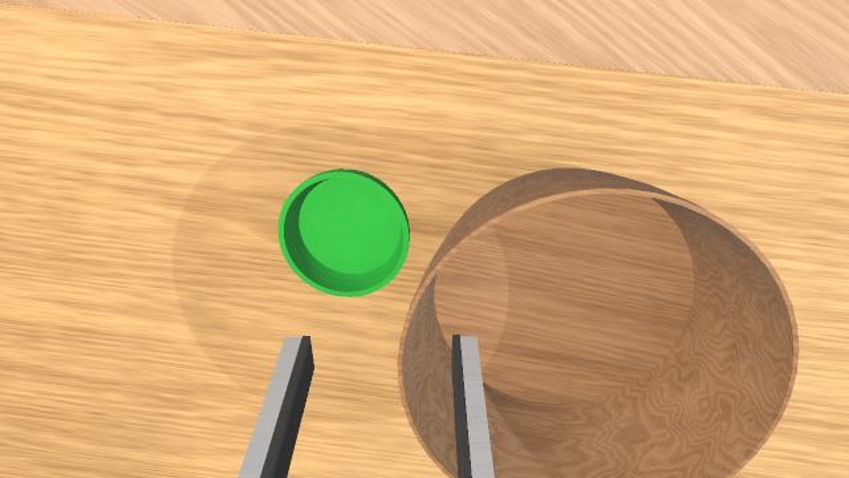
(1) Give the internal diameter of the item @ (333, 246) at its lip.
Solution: About 0.056 meters.
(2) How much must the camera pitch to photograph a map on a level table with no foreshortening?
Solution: About 20°.
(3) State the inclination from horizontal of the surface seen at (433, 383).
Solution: About 82°.
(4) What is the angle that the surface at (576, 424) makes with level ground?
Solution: About 81°.
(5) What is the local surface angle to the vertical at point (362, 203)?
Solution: About 90°.
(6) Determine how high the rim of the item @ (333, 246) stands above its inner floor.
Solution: About 0.015 meters.
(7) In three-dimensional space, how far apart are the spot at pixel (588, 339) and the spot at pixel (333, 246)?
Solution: About 0.136 meters.
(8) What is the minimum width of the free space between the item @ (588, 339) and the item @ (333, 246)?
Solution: About 0.012 meters.
